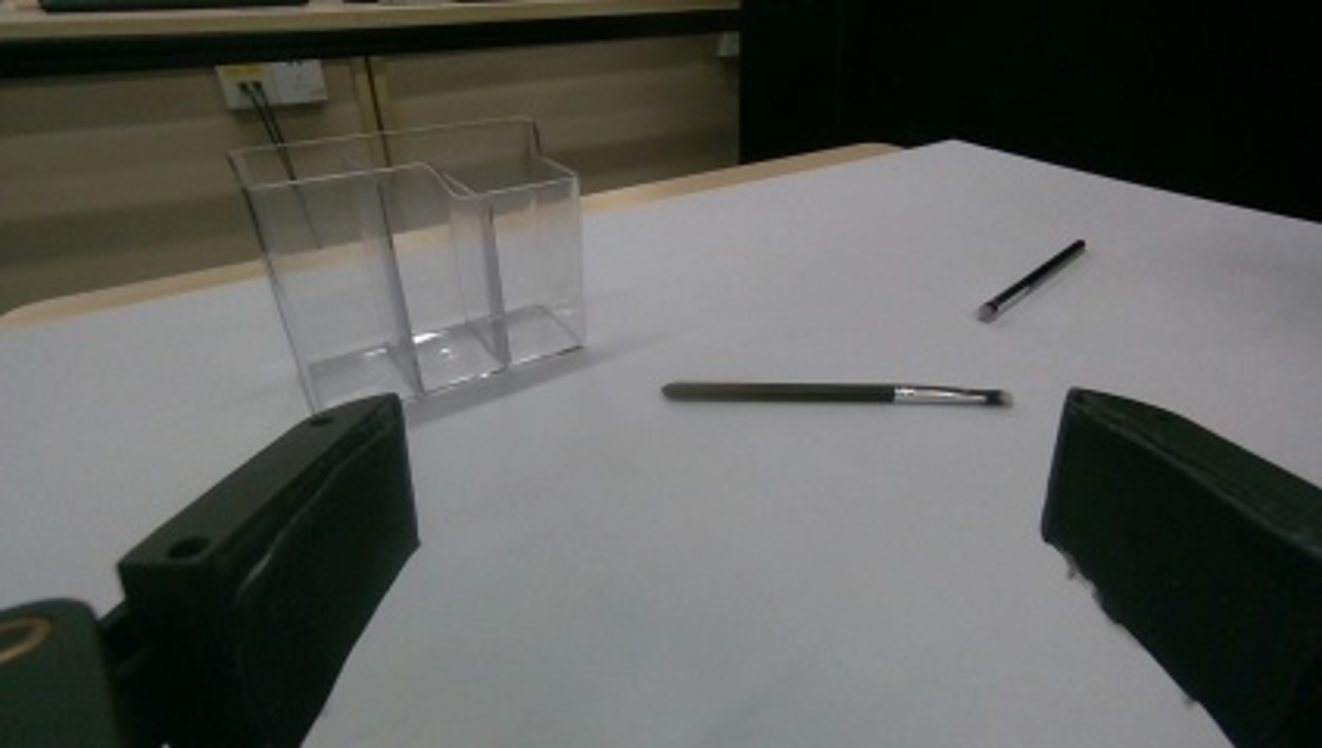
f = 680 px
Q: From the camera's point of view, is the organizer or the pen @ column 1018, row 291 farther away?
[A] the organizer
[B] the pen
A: B
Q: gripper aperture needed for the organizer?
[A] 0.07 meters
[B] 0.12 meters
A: B
